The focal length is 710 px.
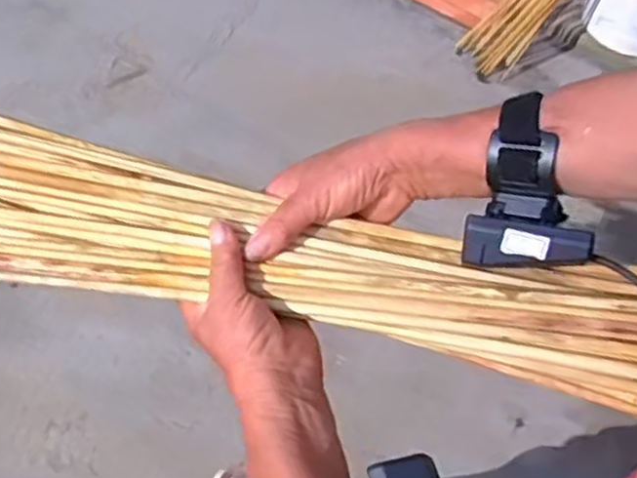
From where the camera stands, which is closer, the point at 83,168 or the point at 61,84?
the point at 83,168

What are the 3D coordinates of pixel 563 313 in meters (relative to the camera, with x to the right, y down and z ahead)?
(0.144, 0.044, 0.451)

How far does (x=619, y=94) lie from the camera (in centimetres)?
38.4

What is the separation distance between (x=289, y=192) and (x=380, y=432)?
0.92 meters

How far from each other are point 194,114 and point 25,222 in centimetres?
129.4

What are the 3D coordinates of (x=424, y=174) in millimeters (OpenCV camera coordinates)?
(63, -40, 446)

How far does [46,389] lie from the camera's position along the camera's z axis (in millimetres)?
1327

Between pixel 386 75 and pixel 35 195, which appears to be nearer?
pixel 35 195

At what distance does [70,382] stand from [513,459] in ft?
2.67

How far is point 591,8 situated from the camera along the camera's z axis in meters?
1.84

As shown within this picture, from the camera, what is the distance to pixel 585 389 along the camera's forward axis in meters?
0.47

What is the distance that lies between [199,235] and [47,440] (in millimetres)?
990

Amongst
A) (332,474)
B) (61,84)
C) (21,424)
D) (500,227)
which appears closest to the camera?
(332,474)

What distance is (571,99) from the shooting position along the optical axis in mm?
399

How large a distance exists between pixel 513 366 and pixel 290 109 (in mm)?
1468

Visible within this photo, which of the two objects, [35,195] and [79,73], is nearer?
[35,195]

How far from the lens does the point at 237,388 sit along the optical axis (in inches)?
16.17

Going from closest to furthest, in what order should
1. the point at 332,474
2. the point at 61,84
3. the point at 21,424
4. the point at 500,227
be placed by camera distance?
the point at 332,474 < the point at 500,227 < the point at 21,424 < the point at 61,84

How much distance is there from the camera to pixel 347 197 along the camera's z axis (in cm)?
44.8

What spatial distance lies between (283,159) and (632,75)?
1.38 metres

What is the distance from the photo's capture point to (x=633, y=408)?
470 millimetres

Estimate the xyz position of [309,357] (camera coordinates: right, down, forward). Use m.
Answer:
(-0.007, 0.069, 0.423)

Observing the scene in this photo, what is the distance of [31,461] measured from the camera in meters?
1.24
